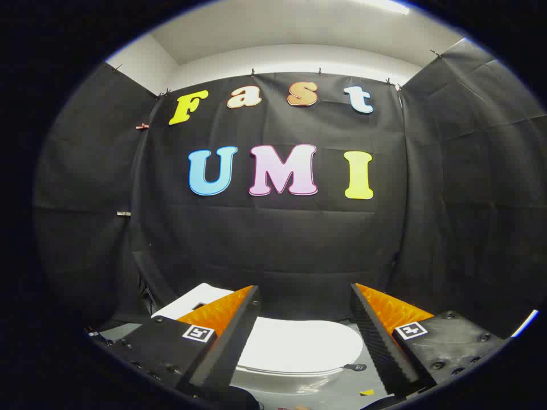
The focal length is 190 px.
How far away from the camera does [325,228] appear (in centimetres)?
92.9

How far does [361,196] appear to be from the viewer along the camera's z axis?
36.84 inches

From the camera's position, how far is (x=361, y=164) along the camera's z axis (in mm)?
958

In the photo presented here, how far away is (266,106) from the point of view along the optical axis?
41.96 inches

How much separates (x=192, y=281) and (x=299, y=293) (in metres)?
0.65

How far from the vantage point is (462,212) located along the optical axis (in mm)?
543

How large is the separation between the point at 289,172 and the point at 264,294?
2.563 ft

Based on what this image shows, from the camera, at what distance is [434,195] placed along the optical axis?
74.7 centimetres

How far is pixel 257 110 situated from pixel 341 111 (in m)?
0.55

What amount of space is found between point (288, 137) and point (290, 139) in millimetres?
19

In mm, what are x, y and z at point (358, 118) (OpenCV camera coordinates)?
(532, -669, 1021)

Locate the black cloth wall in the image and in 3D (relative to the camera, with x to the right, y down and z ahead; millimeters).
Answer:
(290, 239), at (83, 202, 937)

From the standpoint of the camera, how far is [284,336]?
1.736ft

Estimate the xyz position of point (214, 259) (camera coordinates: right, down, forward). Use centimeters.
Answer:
(-34.2, 34.1, 97.8)

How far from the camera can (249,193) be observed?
3.194 ft

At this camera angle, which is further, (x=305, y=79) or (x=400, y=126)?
(x=305, y=79)

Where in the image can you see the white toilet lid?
[301,344]

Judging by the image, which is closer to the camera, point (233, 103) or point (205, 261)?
point (205, 261)
